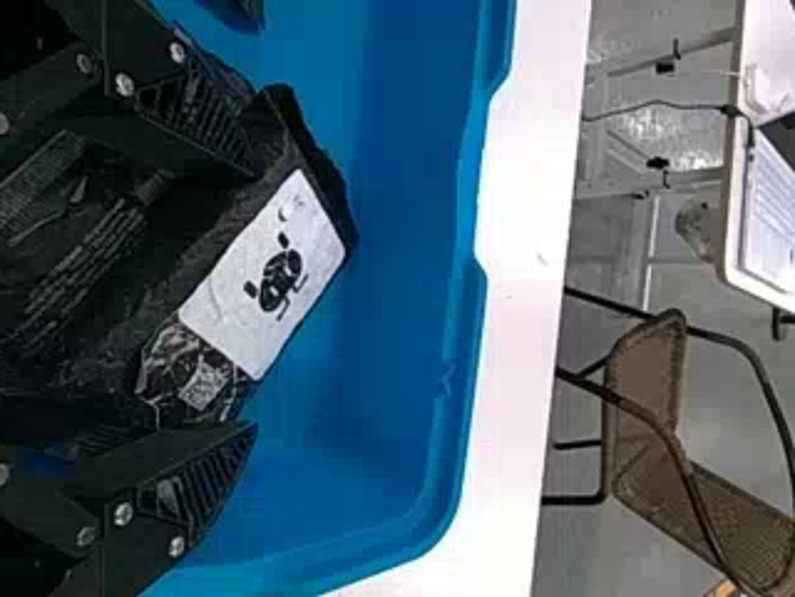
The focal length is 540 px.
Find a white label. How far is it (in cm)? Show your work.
Location: (247, 307)
Endpoints: (216, 349), (324, 212)
Size in the image = sqrt((324 - 216)^2 + (349 - 212)^2) = 174 px
Physical size ≈ 6.4 cm
Distance from the camera = focal length * physical size / size in the image = 540 * 6.4 / 174 = 19.9 cm
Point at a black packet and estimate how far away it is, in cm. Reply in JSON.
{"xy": [137, 249], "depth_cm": 16.6}
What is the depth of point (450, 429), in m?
0.228
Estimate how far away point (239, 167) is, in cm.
16.3
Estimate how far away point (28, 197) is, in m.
0.150
